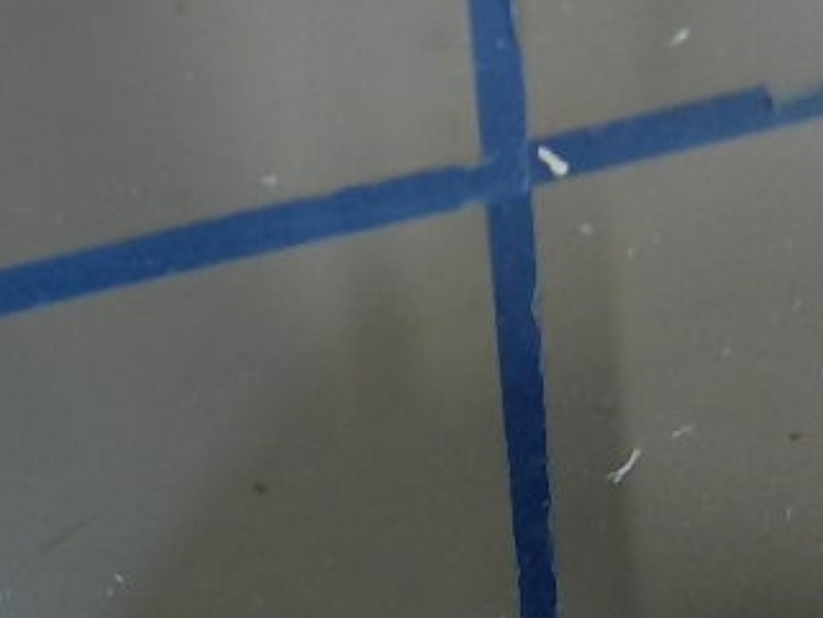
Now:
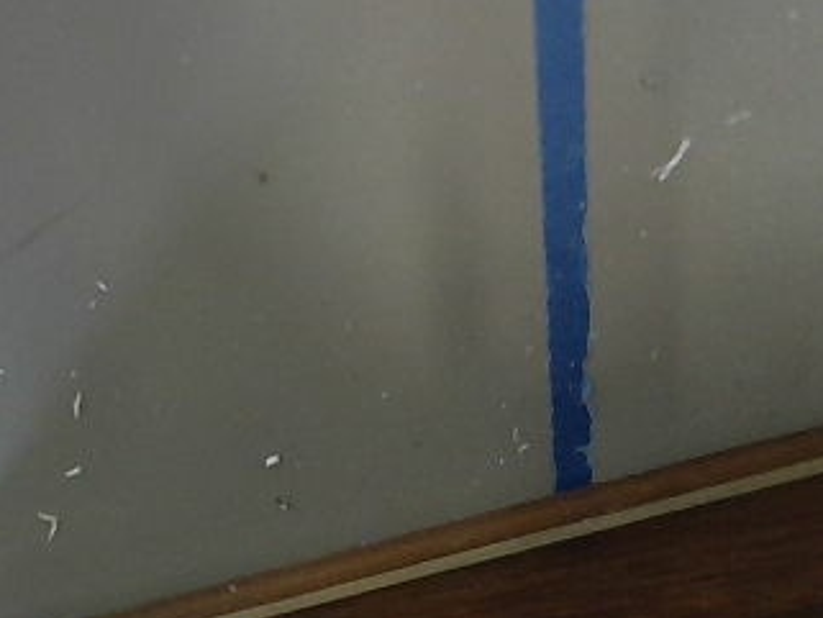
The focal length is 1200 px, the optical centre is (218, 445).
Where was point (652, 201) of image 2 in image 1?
[608, 499]
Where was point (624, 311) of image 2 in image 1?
[587, 587]
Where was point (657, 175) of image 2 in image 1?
[612, 478]
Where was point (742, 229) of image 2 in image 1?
[690, 518]
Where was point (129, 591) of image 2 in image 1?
out of view
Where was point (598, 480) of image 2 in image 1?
out of view
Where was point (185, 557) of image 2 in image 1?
out of view
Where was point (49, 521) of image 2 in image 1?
out of view
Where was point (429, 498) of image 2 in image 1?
out of view
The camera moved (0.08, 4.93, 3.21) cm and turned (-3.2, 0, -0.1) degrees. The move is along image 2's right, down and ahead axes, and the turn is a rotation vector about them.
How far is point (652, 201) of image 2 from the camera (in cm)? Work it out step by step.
Match in image 1: (608, 499)
Lens distortion: small
Corrected for the turn = (608, 499) rotated by (3.2, 0, 0.1) degrees = (608, 433)
Parallax in y = 433 - 201 = 232 px
Pixels from centre = 433 - 445 = -12 px
Depth = (focal length × move down - pixels from centre × move ahead) / parallax = (1200 × 4.93 - (-12) × 3.21) / 232 = (5916 - (-38.52)) / 232 = 5954.52 / 232 = 25.7 cm
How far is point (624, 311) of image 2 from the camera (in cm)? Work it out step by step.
Match in image 1: (587, 587)
Lens distortion: small
Corrected for the turn = (587, 587) rotated by (3.2, 0, 0.1) degrees = (585, 520)
Parallax in y = 520 - 311 = 209 px
Pixels from centre = 520 - 445 = 75 px
Depth = (focal length × move down - pixels from centre × move ahead) / parallax = (1200 × 4.93 - 75 × 3.21) / 209 = (5916 - 240.75) / 209 = 5675.25 / 209 = 27.2 cm
